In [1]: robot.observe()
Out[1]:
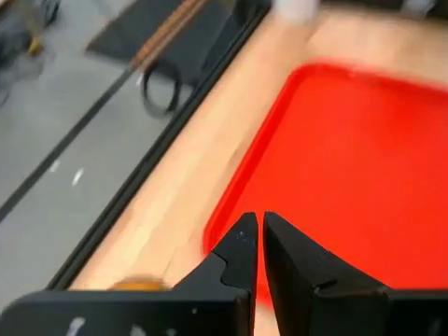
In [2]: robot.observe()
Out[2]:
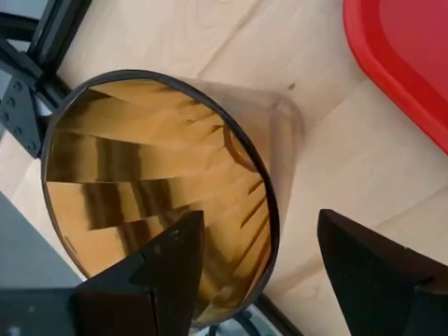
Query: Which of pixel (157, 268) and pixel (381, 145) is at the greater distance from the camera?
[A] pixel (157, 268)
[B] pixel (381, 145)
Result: [B] pixel (381, 145)
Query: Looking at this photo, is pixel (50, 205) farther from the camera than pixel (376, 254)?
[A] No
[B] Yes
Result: [B] Yes
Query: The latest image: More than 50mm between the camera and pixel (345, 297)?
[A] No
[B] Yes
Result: [B] Yes
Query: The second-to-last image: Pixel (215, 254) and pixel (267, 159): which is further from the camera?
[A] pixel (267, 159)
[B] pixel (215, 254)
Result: [A] pixel (267, 159)
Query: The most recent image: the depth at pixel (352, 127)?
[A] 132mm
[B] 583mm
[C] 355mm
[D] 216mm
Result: [D] 216mm
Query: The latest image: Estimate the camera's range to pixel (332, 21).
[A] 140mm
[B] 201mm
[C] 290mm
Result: [B] 201mm
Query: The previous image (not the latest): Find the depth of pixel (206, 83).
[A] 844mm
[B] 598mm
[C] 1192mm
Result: [B] 598mm
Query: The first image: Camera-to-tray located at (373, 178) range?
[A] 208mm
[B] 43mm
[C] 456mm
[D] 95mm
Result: [C] 456mm
